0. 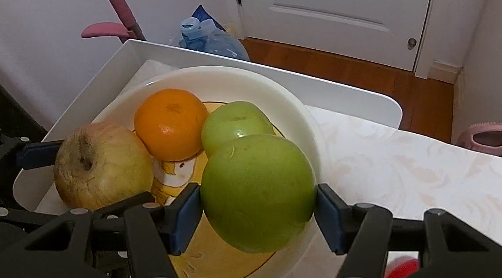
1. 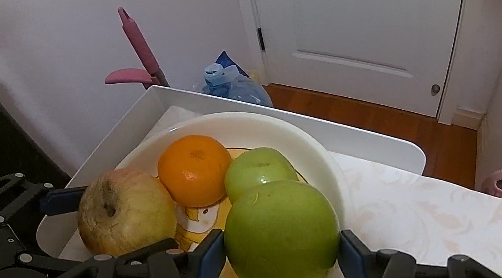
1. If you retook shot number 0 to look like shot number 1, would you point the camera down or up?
up
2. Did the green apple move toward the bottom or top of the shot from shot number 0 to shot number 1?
bottom
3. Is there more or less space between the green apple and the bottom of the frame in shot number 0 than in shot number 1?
more
